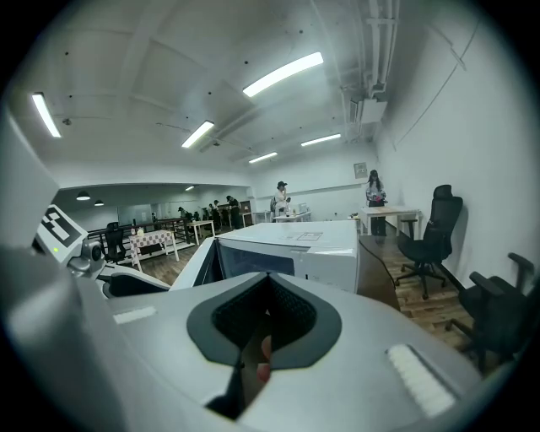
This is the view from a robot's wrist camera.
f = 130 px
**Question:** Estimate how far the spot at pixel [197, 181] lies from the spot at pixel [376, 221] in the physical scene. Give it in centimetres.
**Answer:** 566.1cm.

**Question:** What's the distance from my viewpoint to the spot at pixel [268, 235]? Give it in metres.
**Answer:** 0.363m.

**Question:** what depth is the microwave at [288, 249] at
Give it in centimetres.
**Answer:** 25.8cm.

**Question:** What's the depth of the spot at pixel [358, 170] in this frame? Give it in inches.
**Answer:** 160.0in.

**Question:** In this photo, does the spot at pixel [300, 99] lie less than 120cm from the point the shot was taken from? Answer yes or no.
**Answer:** No.

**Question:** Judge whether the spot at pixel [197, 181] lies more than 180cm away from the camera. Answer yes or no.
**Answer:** Yes.

